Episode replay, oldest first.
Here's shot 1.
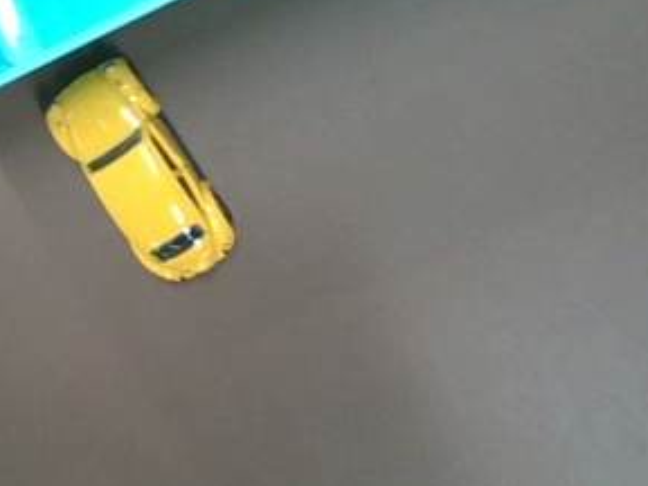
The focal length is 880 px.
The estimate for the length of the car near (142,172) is 4.3in.
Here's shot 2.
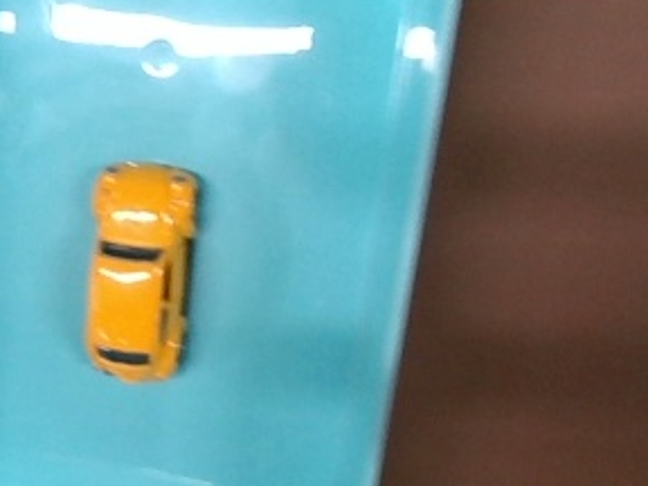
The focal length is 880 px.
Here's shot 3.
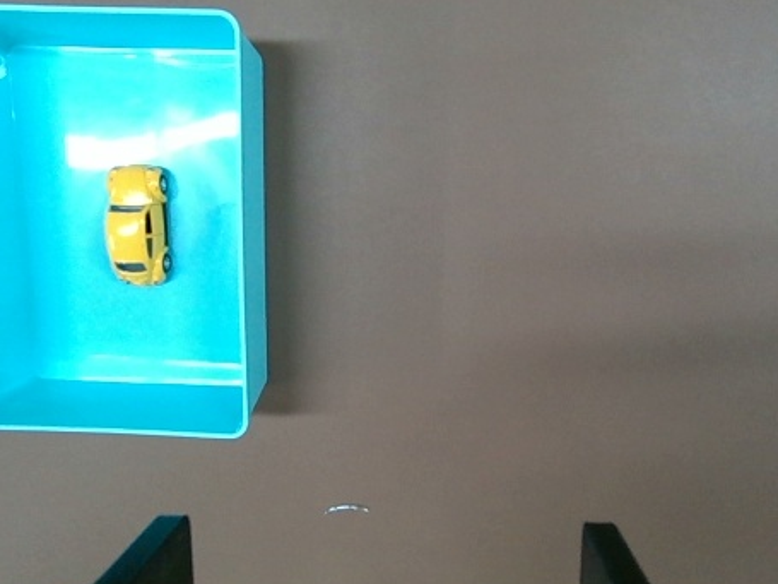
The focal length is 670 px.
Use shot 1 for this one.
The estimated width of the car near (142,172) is 1.8in.
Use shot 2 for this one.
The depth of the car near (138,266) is 15.5in.
